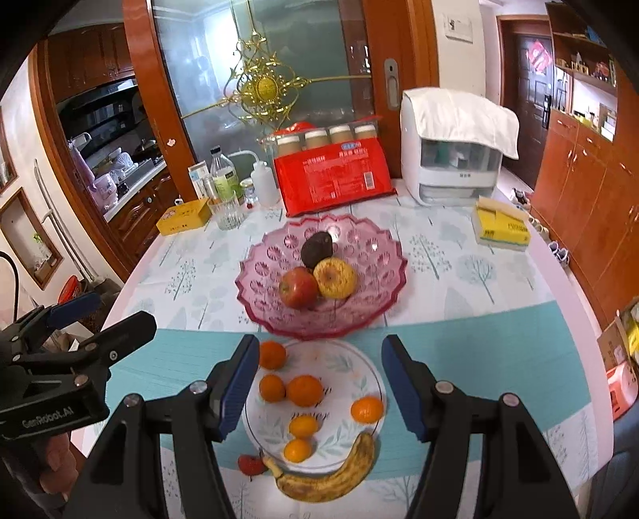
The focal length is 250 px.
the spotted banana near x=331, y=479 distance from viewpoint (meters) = 0.21
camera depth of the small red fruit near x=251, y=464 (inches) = 9
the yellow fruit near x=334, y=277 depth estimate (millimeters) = 383
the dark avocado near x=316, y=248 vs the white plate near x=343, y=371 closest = white plate
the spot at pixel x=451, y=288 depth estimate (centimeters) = 39
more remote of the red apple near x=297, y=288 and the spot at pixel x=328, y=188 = spot at pixel x=328, y=188
